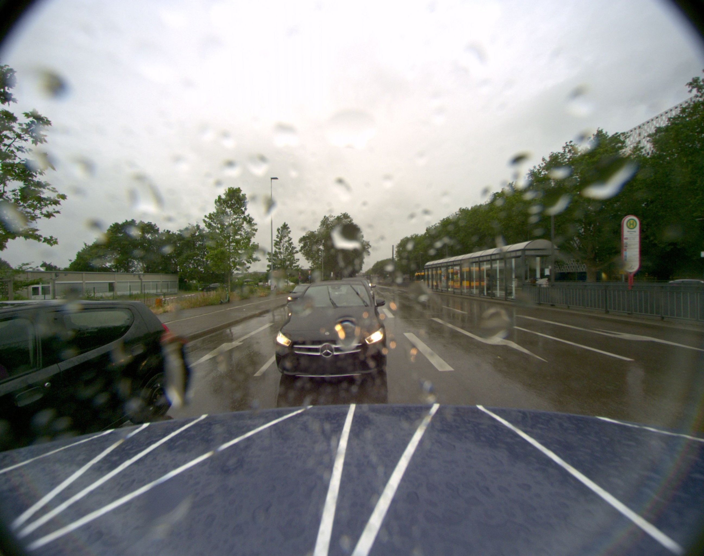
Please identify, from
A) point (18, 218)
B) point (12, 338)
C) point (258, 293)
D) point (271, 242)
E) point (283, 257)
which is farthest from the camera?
point (283, 257)

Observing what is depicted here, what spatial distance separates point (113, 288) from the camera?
40.7 meters

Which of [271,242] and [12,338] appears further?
[271,242]

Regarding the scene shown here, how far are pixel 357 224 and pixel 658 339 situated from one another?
192 ft

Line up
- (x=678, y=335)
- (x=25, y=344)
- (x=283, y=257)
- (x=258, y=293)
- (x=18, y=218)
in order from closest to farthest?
(x=25, y=344)
(x=678, y=335)
(x=18, y=218)
(x=258, y=293)
(x=283, y=257)

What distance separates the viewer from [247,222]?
19.3 metres

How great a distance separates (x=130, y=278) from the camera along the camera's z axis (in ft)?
142

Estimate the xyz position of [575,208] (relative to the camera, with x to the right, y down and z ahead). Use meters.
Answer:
(25.30, -8.21, 28.16)

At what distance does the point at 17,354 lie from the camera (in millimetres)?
1729

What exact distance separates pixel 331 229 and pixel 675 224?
5118 centimetres

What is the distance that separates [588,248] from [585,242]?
1.06 meters

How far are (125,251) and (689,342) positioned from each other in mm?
76440

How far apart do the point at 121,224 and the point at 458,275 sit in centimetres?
6960

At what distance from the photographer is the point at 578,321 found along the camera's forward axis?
8180mm

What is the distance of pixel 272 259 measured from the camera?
25.6 meters

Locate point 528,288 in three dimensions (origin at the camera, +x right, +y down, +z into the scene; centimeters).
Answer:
(852, 39, 1200)

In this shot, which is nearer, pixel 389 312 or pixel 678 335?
pixel 678 335

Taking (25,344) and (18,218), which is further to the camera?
(18,218)

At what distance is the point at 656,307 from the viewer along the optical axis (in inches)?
268

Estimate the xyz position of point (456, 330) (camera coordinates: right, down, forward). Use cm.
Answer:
(315, 152, 757)

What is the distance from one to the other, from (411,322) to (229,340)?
617 centimetres

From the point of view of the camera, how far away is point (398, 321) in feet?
31.2

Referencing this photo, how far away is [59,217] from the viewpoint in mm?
8066
